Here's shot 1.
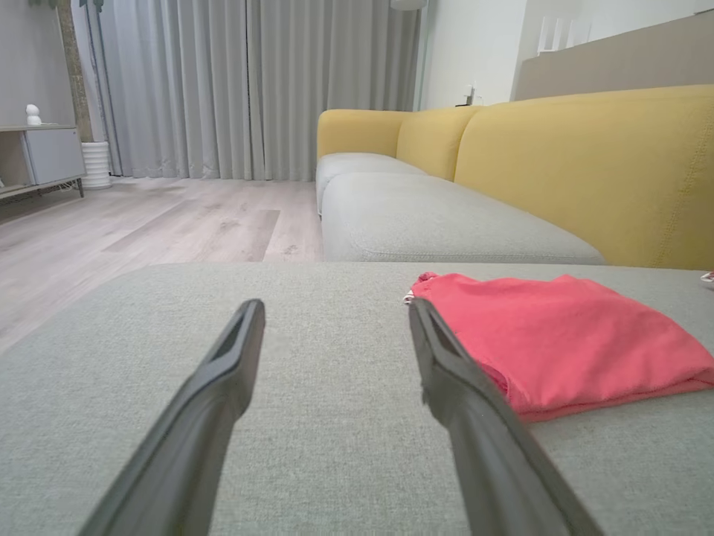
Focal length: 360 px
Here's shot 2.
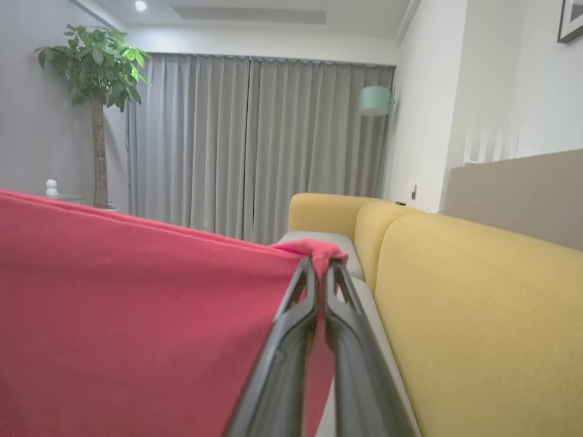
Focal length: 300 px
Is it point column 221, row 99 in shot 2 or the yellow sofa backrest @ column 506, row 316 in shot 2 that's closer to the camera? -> The yellow sofa backrest @ column 506, row 316 in shot 2
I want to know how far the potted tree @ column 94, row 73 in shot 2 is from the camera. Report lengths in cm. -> 276.4 cm
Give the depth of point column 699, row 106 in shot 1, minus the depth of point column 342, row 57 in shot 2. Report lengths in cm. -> -253.9 cm
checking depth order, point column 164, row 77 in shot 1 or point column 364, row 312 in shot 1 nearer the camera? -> Point column 364, row 312 in shot 1
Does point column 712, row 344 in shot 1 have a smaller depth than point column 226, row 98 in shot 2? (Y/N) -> Y
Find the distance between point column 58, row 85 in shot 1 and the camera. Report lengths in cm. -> 257.8 cm
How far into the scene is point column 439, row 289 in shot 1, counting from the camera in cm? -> 33.5 cm
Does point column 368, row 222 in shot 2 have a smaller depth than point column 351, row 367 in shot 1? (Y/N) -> N
